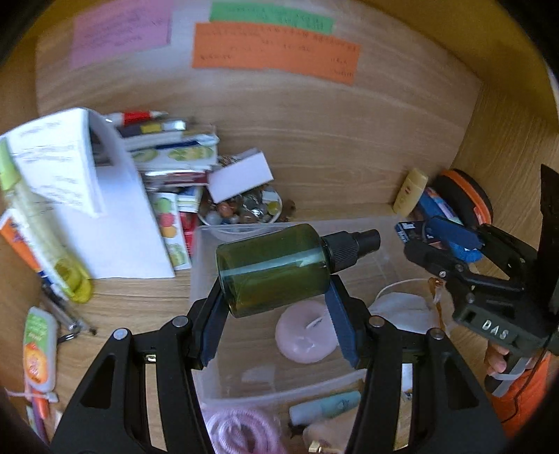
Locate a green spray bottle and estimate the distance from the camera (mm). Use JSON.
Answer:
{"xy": [272, 269], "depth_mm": 98}

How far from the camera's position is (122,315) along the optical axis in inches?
7.16

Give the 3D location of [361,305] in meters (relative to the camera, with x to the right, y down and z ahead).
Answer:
(0.036, 0.035, 0.086)

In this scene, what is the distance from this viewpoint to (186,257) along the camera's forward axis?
23.2cm

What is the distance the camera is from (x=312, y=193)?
35.4 cm

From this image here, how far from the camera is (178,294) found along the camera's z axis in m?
0.219

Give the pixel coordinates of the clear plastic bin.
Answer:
(210, 250)

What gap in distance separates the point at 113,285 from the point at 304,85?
352 millimetres

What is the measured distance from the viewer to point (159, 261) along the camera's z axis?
8.36 inches

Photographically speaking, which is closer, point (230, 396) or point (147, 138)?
point (230, 396)

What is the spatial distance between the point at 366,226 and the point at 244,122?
0.202 meters

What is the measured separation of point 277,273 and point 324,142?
0.254 meters

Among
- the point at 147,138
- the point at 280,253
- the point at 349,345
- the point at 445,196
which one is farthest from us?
the point at 445,196

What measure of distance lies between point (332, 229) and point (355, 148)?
6.35 inches

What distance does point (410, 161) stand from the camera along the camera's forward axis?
0.349 meters

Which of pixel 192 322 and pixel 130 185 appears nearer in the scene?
pixel 192 322

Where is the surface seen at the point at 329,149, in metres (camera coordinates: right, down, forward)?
(0.074, -0.117, 0.305)

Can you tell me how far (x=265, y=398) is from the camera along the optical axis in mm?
102

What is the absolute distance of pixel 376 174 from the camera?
357 millimetres
